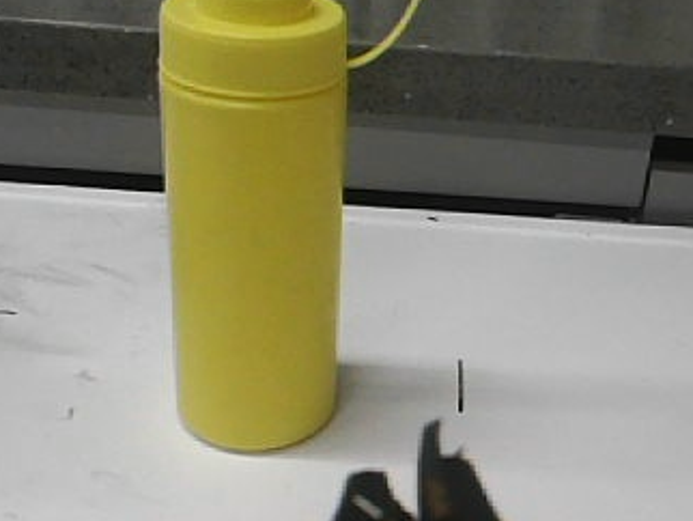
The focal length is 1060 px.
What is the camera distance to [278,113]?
33.6 cm

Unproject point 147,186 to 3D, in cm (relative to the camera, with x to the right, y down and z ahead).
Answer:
(-11.2, -4.2, 60.3)

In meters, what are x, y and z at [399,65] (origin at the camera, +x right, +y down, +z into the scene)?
(0.028, -0.103, 0.559)

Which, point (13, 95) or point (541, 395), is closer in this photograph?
point (541, 395)

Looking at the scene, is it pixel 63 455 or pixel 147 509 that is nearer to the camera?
pixel 147 509

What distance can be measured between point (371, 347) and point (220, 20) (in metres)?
0.190

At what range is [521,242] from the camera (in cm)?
56.5

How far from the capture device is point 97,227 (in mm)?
562

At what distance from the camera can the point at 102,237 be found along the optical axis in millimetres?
550

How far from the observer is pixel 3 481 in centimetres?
38.7

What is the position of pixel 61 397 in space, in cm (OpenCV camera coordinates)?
(-11.4, 5.5, 43.2)

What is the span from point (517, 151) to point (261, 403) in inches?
9.99

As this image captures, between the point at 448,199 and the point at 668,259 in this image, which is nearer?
the point at 668,259

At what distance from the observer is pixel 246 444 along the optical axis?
1.306ft

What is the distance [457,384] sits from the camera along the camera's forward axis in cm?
45.0

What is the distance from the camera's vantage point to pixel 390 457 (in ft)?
1.325

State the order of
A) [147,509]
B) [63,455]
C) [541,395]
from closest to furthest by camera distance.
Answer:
[147,509] < [63,455] < [541,395]

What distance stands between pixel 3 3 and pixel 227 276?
0.983 feet

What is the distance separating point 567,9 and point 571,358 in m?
0.256

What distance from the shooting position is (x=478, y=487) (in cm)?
10.4

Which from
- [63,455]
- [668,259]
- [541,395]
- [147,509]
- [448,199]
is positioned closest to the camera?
[147,509]

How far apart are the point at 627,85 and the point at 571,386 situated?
0.609 feet

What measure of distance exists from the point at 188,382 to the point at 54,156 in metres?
0.254
